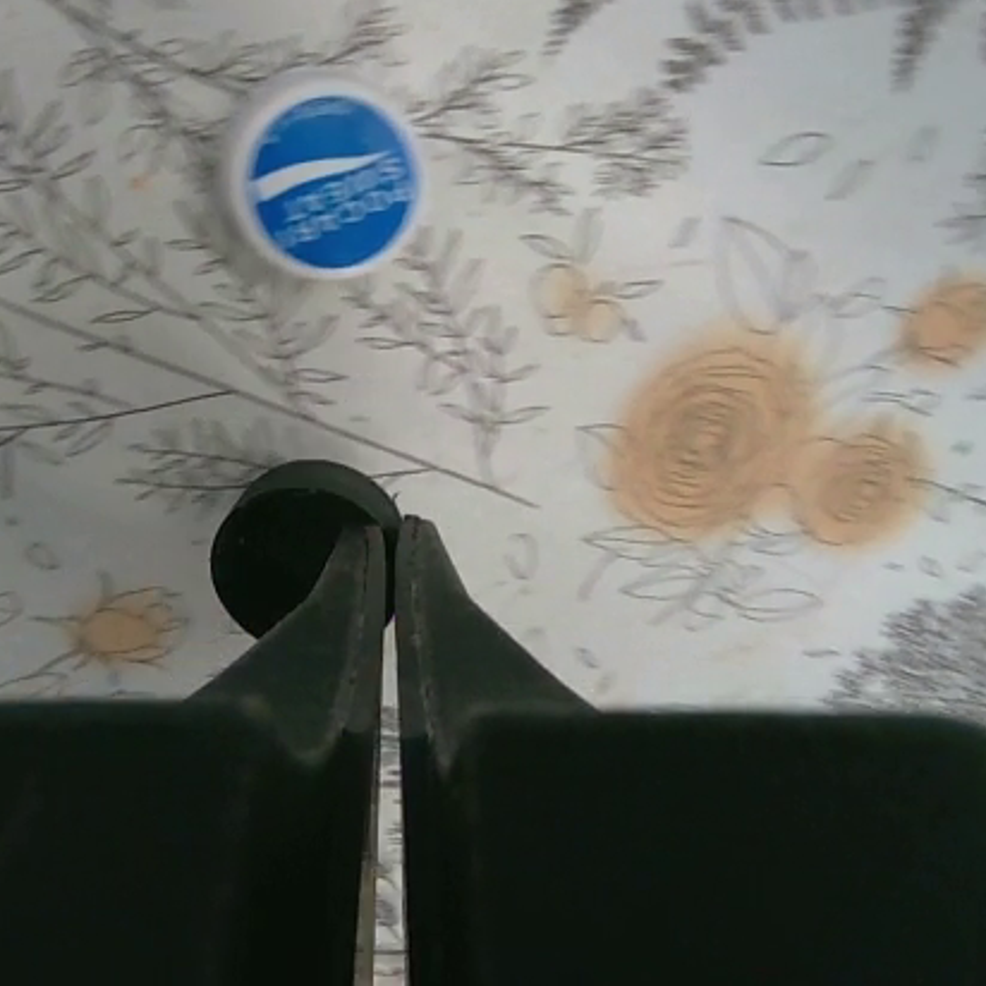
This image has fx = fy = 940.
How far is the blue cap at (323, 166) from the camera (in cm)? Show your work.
Actual size ~ 2.9 cm
Opposite edges: (323, 70), (323, 278)
Size in pixels = 278 - 70 = 208 px
Distance from the camera = focal length * actual size / size in pixels = 940 * 2.9 / 208 = 13.1 cm
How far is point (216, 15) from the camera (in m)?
0.136
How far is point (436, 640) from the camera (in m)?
0.095
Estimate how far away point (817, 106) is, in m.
0.164
